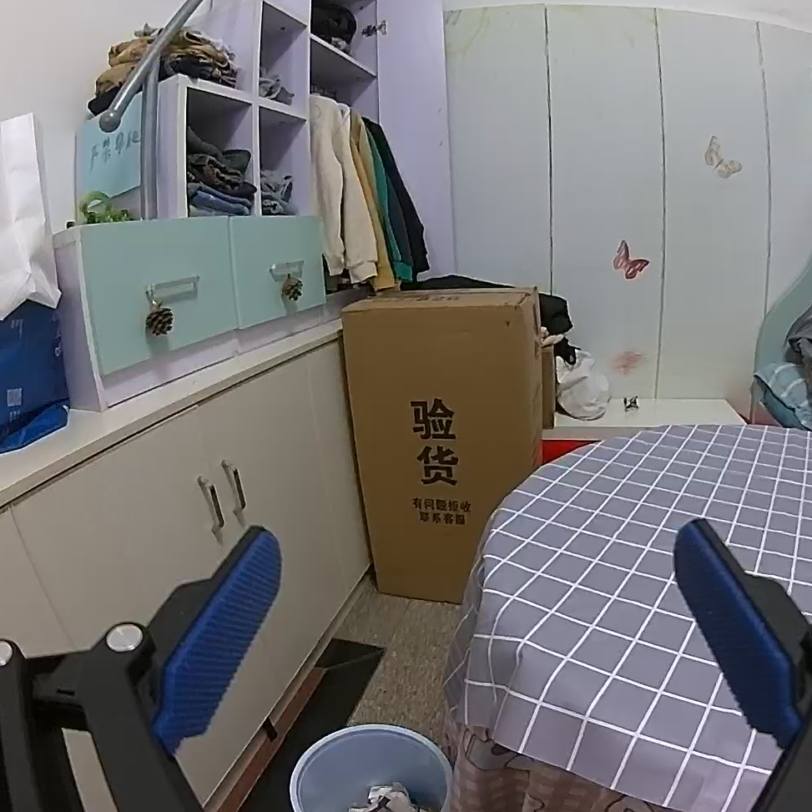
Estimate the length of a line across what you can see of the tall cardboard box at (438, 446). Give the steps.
Physical size ≈ 46.1 cm
Edge pixels: (356, 451), (540, 441)
Size in the image = sqrt((540 - 356)^2 + (451 - 441)^2) = 184 px
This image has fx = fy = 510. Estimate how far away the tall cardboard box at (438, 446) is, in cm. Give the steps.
Depth = focal length * physical size / size in the image = 510 * 46.1 / 184 = 127.8 cm
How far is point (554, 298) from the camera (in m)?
1.656
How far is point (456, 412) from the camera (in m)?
1.194
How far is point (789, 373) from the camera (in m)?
1.502
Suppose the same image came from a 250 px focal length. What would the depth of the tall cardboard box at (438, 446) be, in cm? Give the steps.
Depth = focal length * physical size / size in the image = 250 * 46.1 / 184 = 62.6 cm
